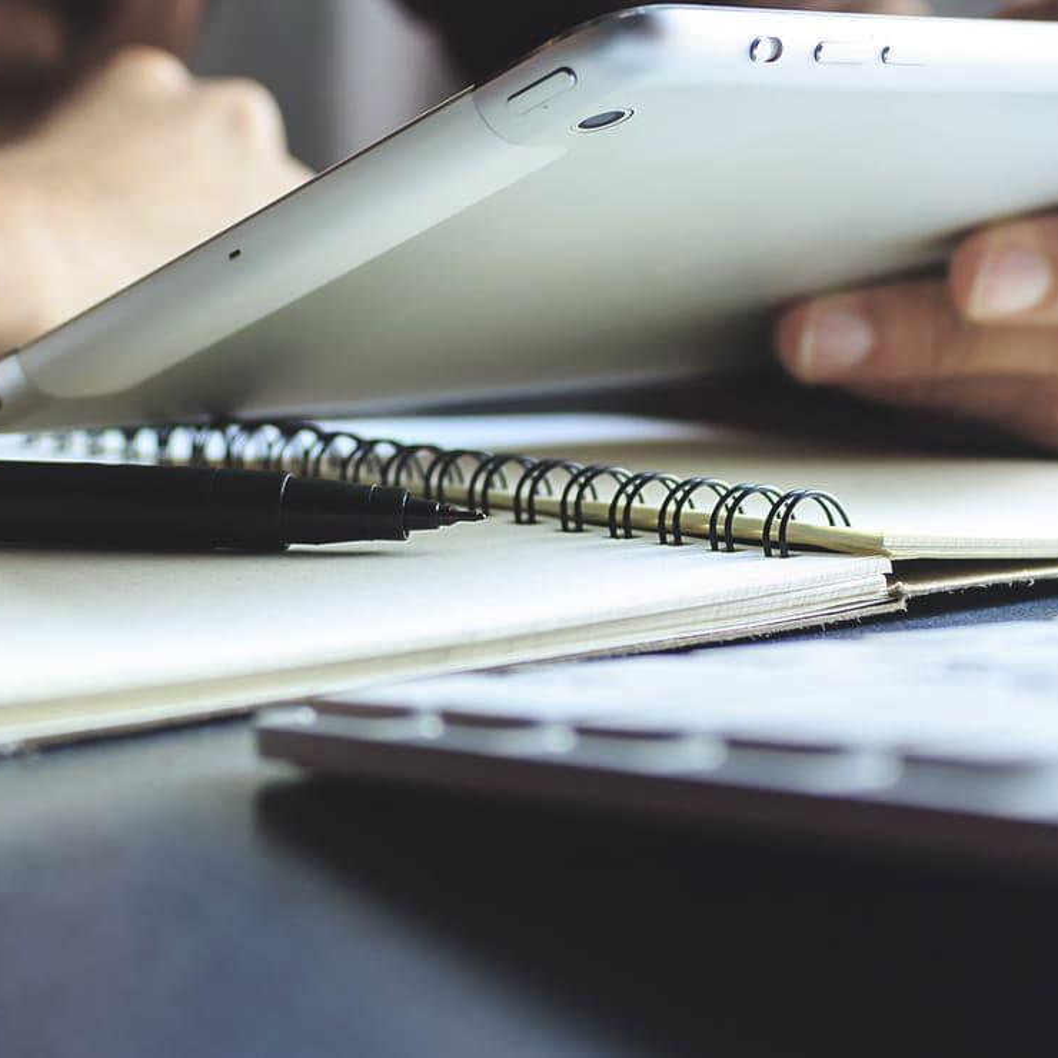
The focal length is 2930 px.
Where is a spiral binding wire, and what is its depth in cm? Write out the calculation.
Pixel: (466, 476)
Endpoints: (39, 436), (845, 518)
Apparent span = sqrt((845 - 39)^2 + (518 - 436)^2) = 810 px
Real span: about 10.9 cm
Depth = focal length * real span / apparent span = 2930 * 10.9 / 810 = 39.4 cm
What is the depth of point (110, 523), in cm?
34.1
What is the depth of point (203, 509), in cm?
33.9
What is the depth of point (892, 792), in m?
0.238
